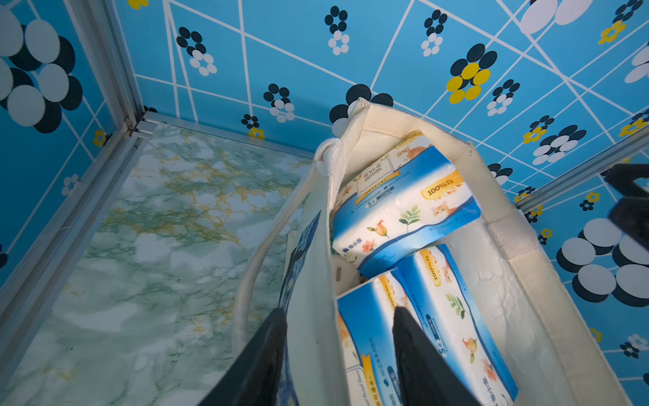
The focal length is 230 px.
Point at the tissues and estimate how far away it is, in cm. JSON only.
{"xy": [403, 208], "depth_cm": 20.8}
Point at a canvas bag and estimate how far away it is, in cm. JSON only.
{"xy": [393, 121], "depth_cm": 23.9}
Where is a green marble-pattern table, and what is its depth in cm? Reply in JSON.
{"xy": [158, 228], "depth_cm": 34.8}
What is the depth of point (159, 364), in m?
0.273
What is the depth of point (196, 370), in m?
0.282
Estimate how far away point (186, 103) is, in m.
0.476
